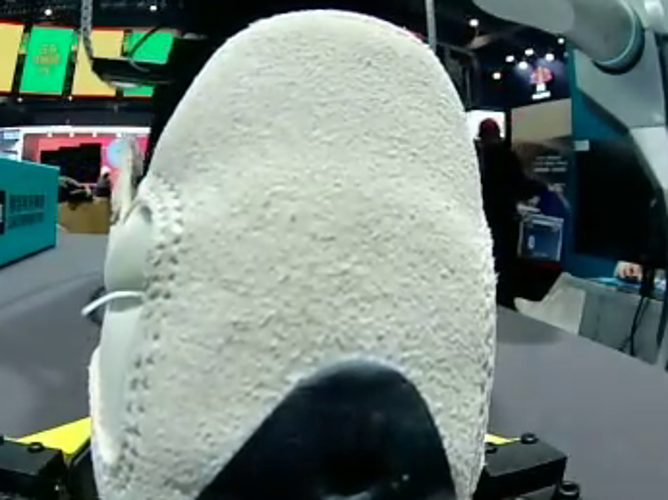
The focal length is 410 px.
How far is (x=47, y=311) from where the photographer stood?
0.265m

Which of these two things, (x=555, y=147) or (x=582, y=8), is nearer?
(x=582, y=8)

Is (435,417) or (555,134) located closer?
(435,417)

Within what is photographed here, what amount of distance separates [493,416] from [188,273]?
7.36 inches

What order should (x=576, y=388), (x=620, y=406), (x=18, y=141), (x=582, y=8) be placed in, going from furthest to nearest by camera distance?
(x=18, y=141), (x=582, y=8), (x=576, y=388), (x=620, y=406)

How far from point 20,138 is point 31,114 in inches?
12.92

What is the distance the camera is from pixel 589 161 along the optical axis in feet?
3.540

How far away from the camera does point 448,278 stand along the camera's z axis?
58 mm

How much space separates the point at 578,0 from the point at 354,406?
60.4 centimetres

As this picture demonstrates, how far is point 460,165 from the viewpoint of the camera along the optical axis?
0.066m

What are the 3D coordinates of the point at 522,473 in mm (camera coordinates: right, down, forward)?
(40, 44, 68)

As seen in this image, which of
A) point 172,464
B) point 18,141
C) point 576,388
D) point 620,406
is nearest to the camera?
point 172,464

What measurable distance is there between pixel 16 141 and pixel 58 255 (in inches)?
197.34

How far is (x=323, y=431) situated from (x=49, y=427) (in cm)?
14.5

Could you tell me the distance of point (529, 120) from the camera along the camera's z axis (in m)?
4.420

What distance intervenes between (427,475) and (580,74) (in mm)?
738

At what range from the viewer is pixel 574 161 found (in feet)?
3.739

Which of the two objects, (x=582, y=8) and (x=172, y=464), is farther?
(x=582, y=8)

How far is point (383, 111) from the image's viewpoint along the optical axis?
0.063 m

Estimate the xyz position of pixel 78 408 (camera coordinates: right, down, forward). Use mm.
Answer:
(-112, 70, 145)

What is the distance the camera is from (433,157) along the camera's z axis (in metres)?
0.064

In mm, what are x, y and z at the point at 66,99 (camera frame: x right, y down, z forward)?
(-3225, -1950, 4031)

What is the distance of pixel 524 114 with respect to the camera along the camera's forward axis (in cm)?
447.5
